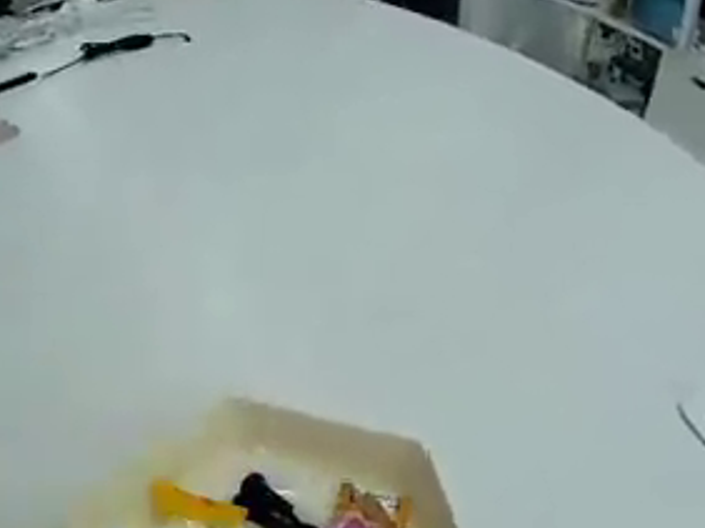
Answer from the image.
Out of point (438, 371) and point (606, 321), the one further from the camera is point (606, 321).
From the viewpoint of this photo, point (401, 251) is 45.9 centimeters away.
The vector from point (438, 371) to point (606, 321) has a length of 18.2 centimeters.
